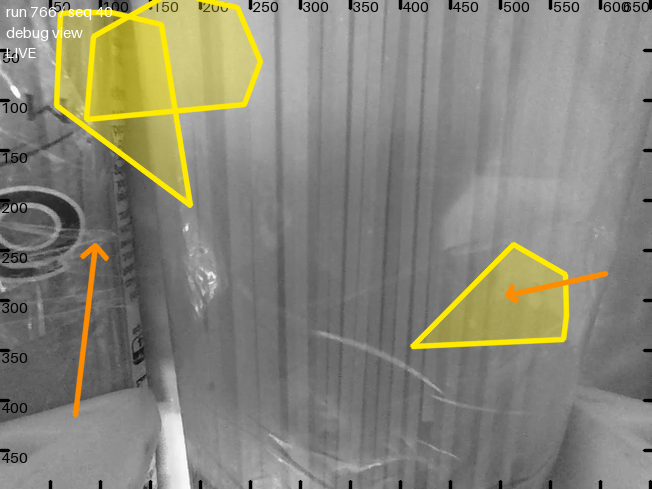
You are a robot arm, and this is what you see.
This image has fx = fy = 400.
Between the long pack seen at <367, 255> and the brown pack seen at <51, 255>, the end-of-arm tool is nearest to the long pack.
